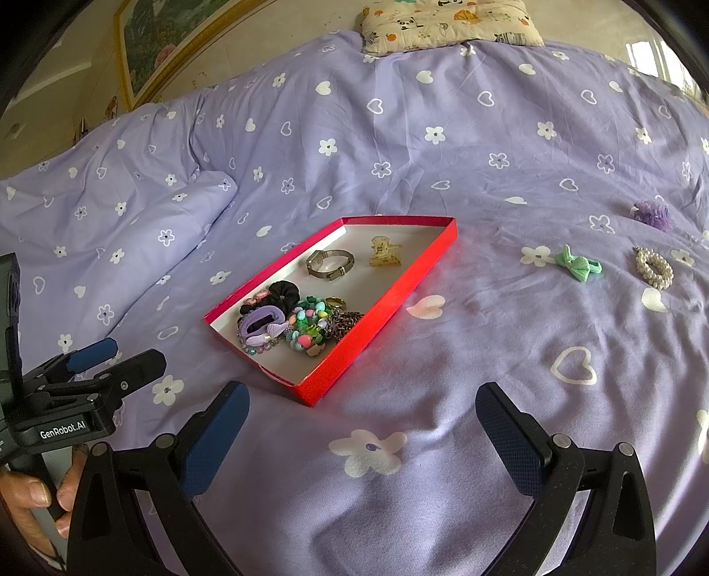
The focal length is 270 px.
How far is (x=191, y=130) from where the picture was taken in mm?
660

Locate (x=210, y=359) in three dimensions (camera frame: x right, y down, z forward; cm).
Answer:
(-16.9, 6.2, 27.1)

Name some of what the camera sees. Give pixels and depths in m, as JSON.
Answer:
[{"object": "green bow", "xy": [578, 265], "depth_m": 0.199}]

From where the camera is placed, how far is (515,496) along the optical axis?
3.61 inches

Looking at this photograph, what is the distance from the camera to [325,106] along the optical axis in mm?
500

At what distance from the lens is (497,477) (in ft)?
0.344

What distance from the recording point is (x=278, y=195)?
0.617 metres

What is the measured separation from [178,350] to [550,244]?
18.85 inches

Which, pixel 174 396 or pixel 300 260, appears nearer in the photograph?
pixel 174 396

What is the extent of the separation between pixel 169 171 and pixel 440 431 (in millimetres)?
1036

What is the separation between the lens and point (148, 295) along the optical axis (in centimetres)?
48.4

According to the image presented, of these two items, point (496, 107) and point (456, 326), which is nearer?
point (456, 326)

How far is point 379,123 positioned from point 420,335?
0.486m

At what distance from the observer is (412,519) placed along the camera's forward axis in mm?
94

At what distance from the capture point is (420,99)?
45.2 cm

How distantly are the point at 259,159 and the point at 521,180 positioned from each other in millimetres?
638

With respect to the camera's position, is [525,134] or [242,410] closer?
[242,410]

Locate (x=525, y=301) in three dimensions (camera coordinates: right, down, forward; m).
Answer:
(0.147, -0.002, 0.211)
